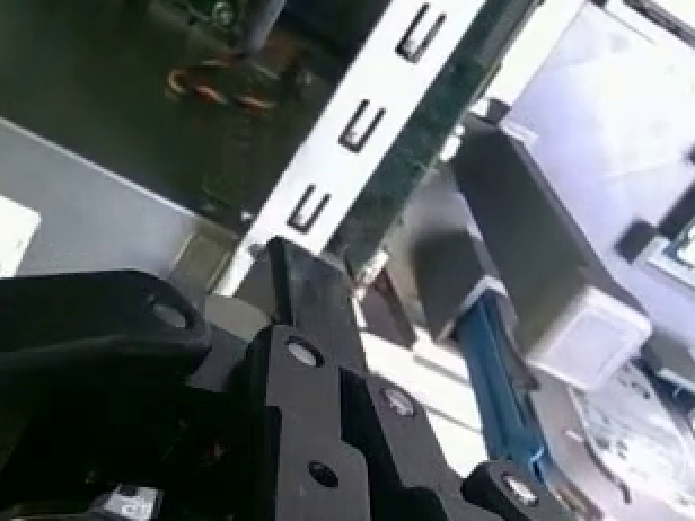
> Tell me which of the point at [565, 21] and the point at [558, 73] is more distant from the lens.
the point at [558, 73]
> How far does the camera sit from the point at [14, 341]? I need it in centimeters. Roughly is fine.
9 cm
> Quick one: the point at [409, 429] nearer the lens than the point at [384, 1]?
yes
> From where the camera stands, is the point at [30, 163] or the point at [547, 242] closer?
the point at [30, 163]
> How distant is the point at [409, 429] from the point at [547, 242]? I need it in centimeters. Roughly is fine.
18 cm
